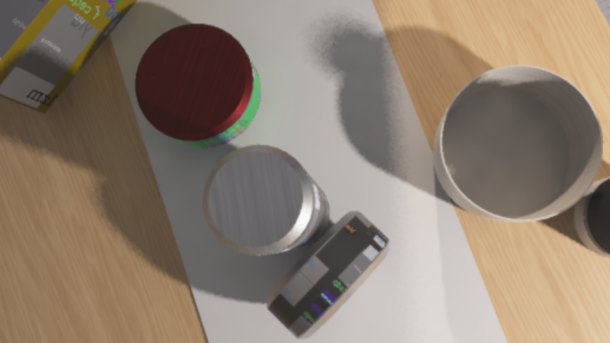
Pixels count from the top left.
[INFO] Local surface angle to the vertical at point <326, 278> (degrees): 89°
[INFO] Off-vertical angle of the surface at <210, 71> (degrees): 90°
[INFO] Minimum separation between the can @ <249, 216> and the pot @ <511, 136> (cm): 8cm
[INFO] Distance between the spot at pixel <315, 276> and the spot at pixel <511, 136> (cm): 18cm
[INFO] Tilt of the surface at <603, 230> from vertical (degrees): 0°
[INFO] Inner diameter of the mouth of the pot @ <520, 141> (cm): 10cm
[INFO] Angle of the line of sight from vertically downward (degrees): 10°
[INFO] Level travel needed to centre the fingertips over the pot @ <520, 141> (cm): 15cm
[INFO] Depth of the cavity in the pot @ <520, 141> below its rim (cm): 4cm
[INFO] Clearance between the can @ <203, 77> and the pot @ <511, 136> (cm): 13cm
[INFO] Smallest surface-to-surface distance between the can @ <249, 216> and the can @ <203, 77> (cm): 4cm
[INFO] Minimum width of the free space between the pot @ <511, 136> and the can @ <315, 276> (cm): 5cm
